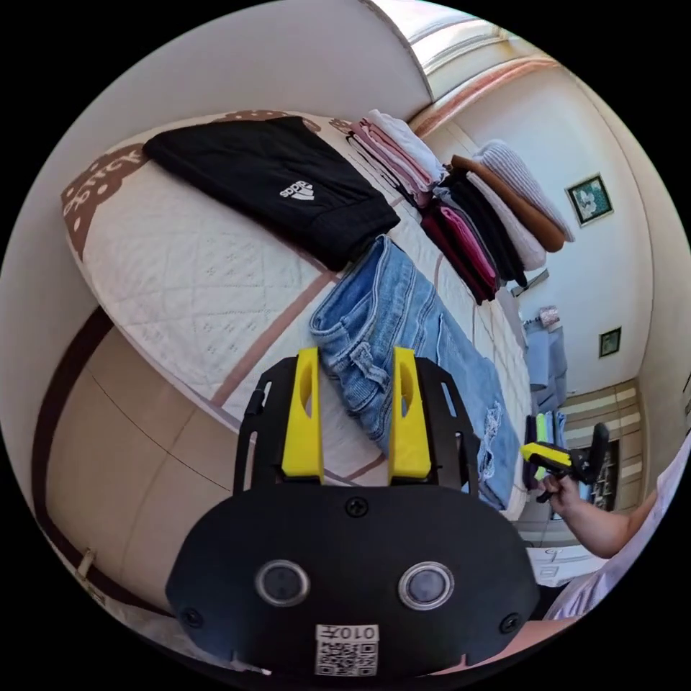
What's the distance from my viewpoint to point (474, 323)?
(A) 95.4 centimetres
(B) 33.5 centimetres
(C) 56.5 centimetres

C

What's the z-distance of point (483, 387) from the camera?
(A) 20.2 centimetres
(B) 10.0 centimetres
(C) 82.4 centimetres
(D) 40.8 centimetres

D

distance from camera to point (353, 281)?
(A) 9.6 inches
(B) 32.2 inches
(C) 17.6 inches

A

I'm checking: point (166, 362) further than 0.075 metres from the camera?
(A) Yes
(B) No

A

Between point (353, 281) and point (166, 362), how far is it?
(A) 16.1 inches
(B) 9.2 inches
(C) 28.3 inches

B

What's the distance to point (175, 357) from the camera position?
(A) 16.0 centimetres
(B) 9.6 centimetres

A

